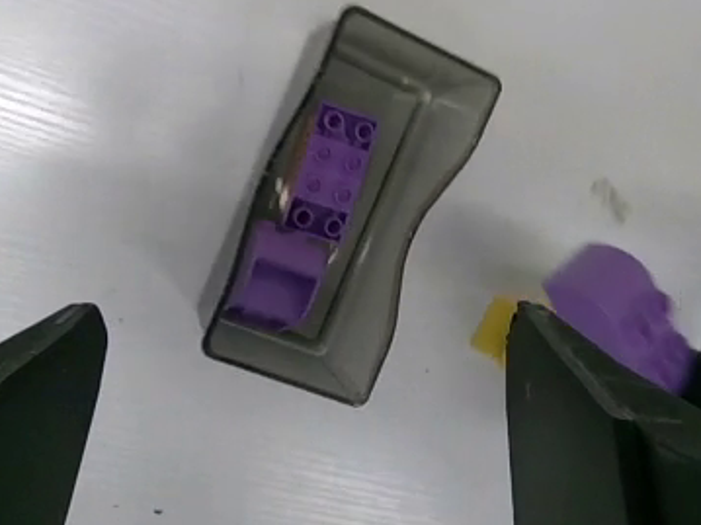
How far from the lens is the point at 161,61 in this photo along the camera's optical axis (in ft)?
1.17

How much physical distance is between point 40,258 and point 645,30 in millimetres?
344

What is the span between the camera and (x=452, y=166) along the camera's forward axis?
0.35m

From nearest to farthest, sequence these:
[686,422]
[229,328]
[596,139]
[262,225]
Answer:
[686,422], [262,225], [229,328], [596,139]

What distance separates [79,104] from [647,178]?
0.31 m

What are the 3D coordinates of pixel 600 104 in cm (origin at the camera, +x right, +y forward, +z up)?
(13.8, 42.9, 8.8)

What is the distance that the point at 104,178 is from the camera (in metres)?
0.36

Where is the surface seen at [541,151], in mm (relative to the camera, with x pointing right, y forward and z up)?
(104, 423, 61)

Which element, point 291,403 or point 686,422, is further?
point 291,403

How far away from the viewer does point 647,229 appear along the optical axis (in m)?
0.45

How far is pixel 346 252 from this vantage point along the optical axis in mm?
401

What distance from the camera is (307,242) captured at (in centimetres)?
33.9

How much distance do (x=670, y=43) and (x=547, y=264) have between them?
0.466 feet

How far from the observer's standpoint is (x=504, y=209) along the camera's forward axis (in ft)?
1.39

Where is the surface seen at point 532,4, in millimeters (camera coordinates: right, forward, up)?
(96, 407, 137)

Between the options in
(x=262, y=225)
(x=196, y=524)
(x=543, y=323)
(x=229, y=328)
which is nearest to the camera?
(x=543, y=323)

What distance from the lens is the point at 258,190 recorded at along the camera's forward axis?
0.38 meters

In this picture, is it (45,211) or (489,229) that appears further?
(489,229)

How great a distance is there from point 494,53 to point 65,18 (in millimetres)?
216

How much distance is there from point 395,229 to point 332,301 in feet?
0.17

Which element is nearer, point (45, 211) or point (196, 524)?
point (45, 211)

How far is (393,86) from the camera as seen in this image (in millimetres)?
392

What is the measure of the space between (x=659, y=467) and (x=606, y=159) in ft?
1.25
